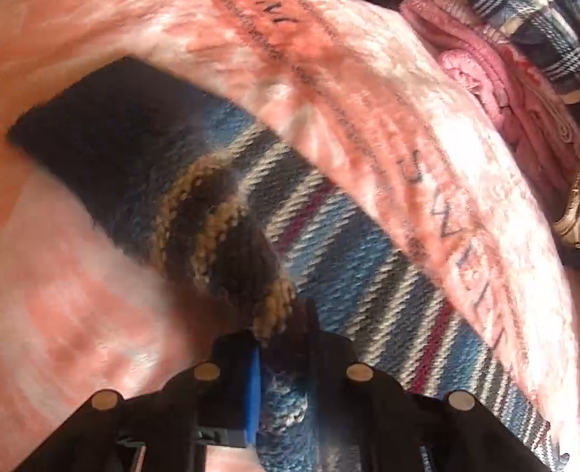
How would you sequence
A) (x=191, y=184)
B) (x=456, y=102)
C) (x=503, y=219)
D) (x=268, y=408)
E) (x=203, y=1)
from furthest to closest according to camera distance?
(x=456, y=102) → (x=503, y=219) → (x=203, y=1) → (x=191, y=184) → (x=268, y=408)

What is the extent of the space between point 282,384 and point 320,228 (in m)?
0.091

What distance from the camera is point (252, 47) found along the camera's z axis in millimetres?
228

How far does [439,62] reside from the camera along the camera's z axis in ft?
1.457

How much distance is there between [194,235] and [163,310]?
0.120ft

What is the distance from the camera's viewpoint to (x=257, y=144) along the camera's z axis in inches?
6.98

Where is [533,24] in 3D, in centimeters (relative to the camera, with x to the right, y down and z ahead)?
(37.1, -31.5, 32.1)

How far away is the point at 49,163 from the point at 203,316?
9.9 centimetres

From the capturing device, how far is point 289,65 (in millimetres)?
233

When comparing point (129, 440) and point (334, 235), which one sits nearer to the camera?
point (129, 440)

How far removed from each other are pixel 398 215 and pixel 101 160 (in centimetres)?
18.0

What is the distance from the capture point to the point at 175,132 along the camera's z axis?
0.134 metres

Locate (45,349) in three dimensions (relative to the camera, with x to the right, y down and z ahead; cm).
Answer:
(-9.3, 4.4, 9.7)

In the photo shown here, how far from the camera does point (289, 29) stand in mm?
266

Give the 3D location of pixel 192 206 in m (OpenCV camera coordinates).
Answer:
(-0.037, -0.011, 0.121)

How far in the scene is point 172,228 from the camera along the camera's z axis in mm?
120

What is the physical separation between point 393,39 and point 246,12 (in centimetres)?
23.7

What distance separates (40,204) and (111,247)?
0.040 meters

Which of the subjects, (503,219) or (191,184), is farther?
(503,219)

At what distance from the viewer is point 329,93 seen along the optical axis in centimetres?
23.7

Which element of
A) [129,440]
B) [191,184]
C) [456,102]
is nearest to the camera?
[129,440]

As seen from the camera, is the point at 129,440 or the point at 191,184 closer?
the point at 129,440

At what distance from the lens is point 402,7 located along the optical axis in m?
0.485
